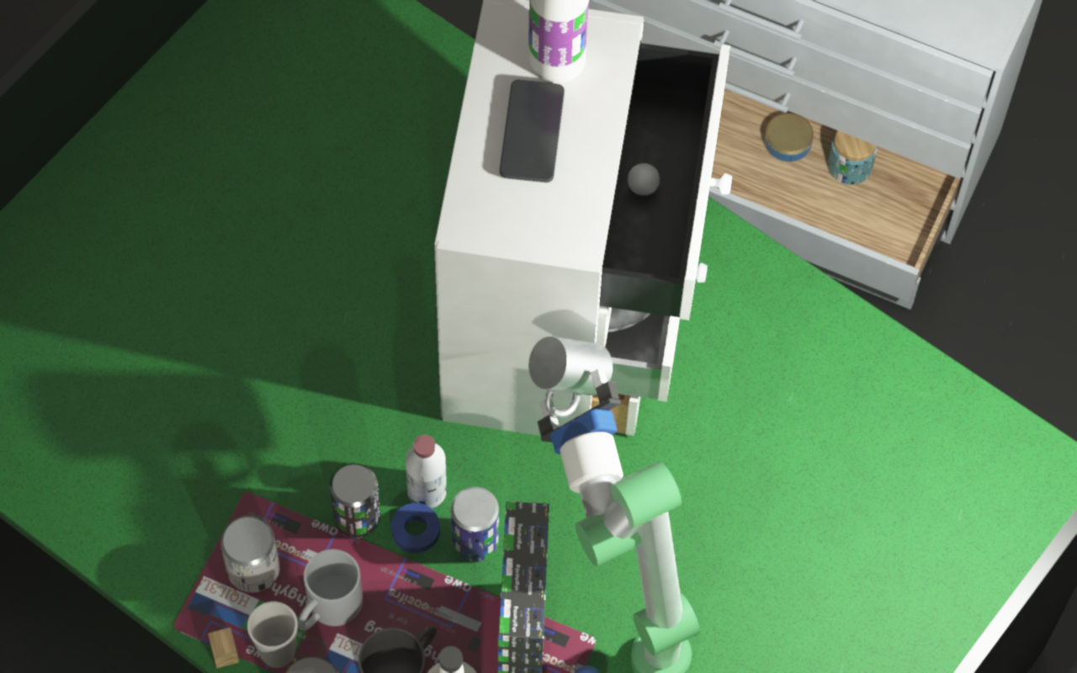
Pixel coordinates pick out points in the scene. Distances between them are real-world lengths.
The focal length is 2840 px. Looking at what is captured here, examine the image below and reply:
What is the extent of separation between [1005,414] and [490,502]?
2.564 feet

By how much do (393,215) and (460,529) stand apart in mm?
573

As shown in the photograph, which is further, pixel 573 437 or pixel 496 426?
pixel 496 426

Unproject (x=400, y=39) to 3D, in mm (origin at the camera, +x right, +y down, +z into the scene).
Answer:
(-214, -460, 4405)

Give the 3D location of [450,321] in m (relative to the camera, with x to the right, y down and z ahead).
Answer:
(-0.118, -0.020, 3.826)

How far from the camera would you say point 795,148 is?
5.005 m

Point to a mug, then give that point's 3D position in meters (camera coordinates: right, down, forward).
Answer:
[395, 651], at (-0.198, 0.438, 3.956)

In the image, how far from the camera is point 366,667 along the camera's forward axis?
3.945m

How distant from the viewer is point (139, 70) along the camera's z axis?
14.350 feet

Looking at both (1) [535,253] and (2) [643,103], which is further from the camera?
(2) [643,103]

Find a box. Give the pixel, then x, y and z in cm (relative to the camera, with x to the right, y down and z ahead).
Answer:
(523, 587), at (-1.9, 32.6, 369.1)

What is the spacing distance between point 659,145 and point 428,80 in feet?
2.050

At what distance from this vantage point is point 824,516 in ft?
13.327

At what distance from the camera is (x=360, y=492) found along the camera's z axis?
154.84 inches

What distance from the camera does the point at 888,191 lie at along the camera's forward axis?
501.0cm

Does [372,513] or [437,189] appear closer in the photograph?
[372,513]

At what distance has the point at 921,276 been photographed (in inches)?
196.92

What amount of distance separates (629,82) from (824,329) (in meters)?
0.623

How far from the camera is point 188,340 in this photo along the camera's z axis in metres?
4.171
